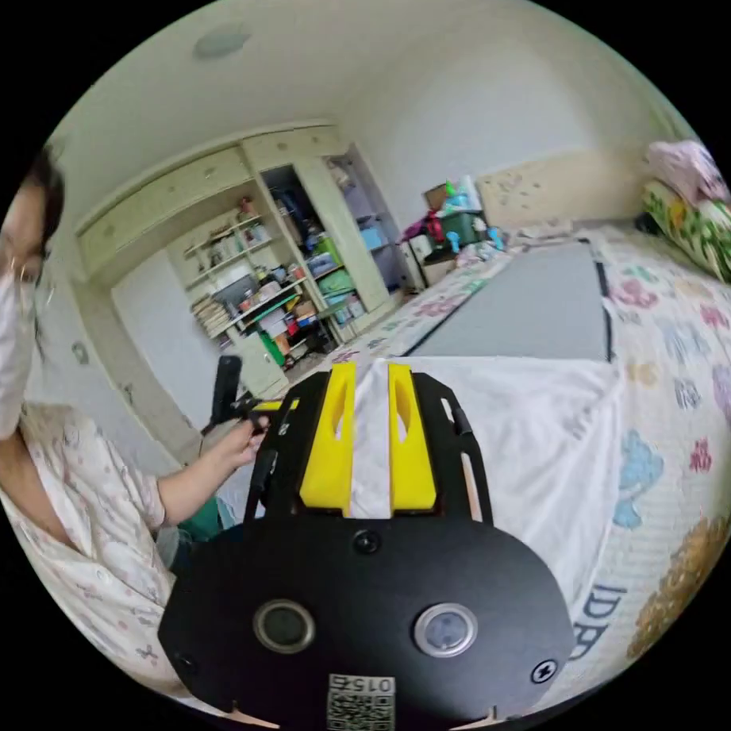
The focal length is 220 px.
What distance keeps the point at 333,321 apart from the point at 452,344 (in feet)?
15.694

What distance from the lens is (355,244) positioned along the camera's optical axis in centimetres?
569.3

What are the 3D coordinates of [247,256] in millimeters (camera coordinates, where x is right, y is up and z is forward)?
(-3213, 2977, 5290)

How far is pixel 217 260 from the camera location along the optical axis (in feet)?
15.918

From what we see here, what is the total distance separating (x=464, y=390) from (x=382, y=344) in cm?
103.6

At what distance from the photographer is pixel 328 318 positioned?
5.570 metres

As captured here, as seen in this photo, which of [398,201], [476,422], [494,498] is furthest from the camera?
[398,201]

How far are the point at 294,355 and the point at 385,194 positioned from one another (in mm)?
5224

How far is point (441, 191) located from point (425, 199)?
61.2 centimetres

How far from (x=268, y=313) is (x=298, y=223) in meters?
2.444

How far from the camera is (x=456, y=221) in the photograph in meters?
3.832

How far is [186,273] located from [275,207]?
113.97 inches

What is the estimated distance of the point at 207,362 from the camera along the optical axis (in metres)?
5.216

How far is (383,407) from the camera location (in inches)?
34.41

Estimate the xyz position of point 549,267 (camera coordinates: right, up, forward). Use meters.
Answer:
(1.550, 0.845, 1.433)

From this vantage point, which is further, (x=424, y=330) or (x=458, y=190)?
(x=458, y=190)

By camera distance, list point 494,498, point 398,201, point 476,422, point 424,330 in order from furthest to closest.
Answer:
point 398,201 > point 424,330 > point 476,422 > point 494,498

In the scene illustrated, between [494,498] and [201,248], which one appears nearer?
[494,498]

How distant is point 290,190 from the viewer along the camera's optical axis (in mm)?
4872

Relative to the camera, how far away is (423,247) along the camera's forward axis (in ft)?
15.151

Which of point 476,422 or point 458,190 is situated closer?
point 476,422

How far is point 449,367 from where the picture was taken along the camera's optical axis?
0.863m

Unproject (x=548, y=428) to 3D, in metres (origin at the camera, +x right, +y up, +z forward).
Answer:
(0.469, -0.157, 0.449)
